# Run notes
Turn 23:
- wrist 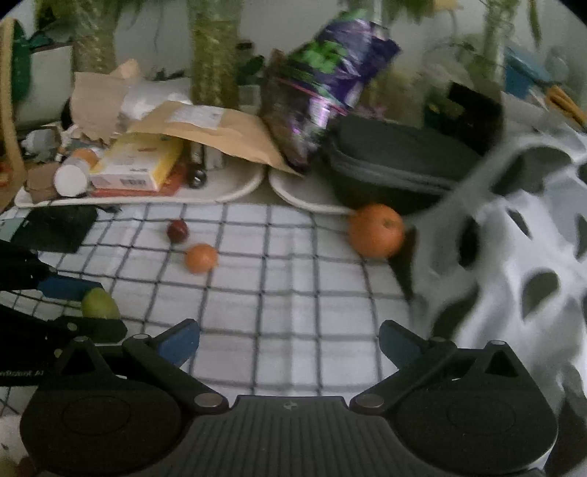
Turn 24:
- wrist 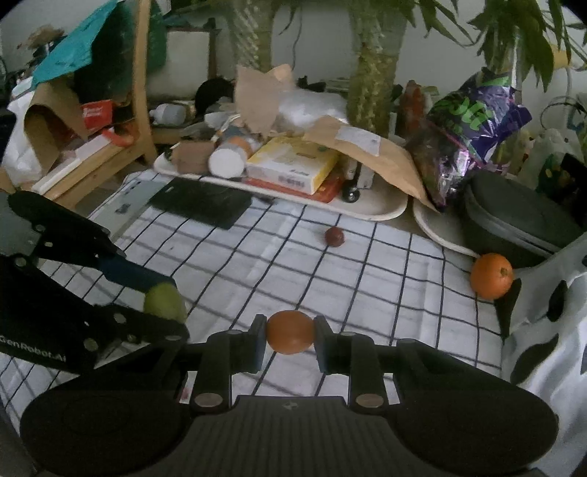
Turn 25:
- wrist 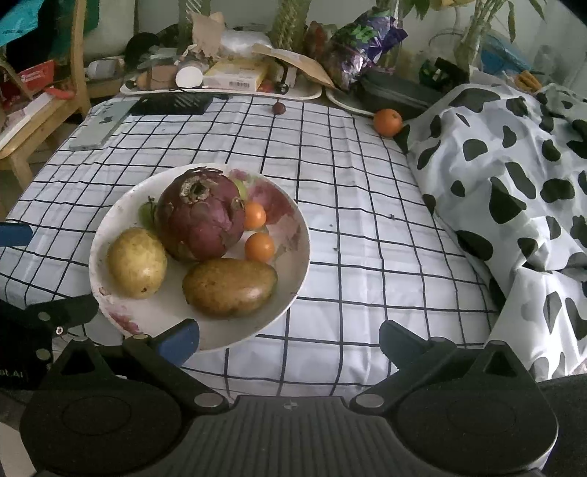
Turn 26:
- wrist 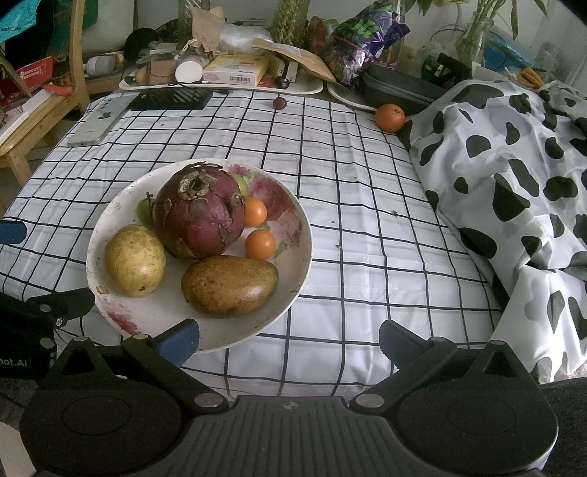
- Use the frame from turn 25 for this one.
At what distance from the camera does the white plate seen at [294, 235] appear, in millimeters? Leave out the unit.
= 249
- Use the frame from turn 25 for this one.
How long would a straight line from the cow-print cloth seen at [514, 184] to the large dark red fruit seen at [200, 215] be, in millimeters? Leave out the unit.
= 399
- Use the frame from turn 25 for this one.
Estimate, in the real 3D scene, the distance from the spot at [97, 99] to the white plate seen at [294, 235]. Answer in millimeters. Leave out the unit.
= 992
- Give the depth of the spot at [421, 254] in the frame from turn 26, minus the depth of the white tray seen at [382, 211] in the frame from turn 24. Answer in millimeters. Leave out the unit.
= -61
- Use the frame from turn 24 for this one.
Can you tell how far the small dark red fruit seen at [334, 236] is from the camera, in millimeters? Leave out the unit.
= 296
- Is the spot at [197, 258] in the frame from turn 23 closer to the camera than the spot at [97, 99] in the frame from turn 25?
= yes
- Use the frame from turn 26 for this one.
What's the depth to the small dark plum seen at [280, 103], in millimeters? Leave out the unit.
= 395
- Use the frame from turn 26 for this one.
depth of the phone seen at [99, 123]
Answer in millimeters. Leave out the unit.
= 333
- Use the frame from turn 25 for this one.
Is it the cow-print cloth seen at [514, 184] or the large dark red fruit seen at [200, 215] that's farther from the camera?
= cow-print cloth
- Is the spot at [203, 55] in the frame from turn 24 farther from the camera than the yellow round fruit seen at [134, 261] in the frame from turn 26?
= yes
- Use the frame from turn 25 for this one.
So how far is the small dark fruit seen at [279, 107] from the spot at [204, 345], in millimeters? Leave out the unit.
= 381
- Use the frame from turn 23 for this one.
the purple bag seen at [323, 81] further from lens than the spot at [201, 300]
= yes
